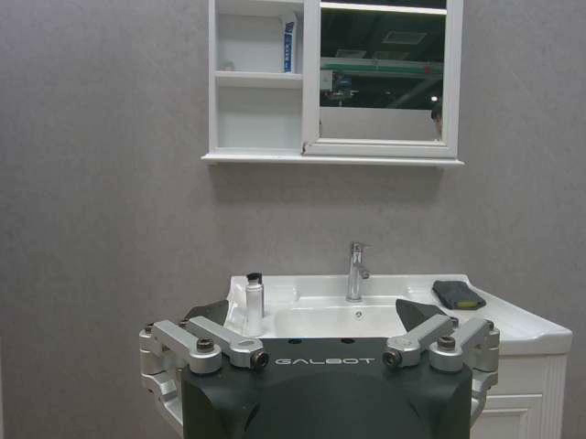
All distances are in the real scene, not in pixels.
Question: How far is point [327, 56] from point [275, 195]? Tell me briefly.
Answer: Somewhere around 43.2 cm.

Question: What's the distance to point [264, 145] from the camera position? Tell me briefly.
Answer: The camera is 109.3 cm from point [264, 145].

Question: So how far away from us is point [133, 122] in this picture? Tell me briefly.
Answer: About 106.8 cm from the camera.

Question: Less than 37 cm between the lens and point [550, 390]?
Answer: no

Question: What's the distance from my viewpoint to point [275, 195]? Tell me briefly.
Answer: 112.0 cm or so.

Question: Quick one: depth of point [301, 190]? Tell me briefly.
Answer: Its depth is about 112.6 cm.

Question: How far into the scene is point [504, 15], counting from the camera? Tell me briefly.
Answer: Depth: 112.2 cm.

Question: Say the depth of point [327, 56]. Tell me briefly.
Answer: Somewhere near 103.4 cm.

